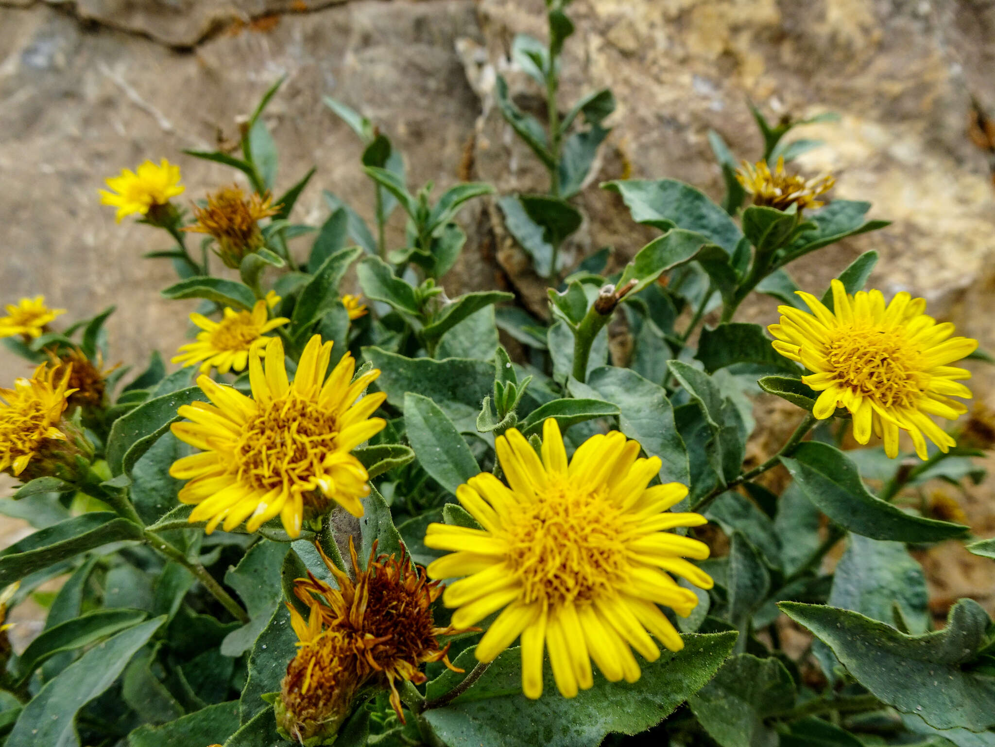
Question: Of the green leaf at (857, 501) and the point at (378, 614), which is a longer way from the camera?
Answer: The green leaf at (857, 501) is the more distant one.

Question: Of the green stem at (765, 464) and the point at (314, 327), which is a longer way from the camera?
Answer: The point at (314, 327) is the more distant one.

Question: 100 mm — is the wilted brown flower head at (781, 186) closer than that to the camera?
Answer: No

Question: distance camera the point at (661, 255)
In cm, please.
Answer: About 15.2 cm from the camera.

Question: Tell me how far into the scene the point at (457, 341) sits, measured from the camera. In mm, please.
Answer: Close to 183 mm.

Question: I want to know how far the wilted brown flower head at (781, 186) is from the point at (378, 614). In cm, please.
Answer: Roughly 11.7 cm in a straight line.

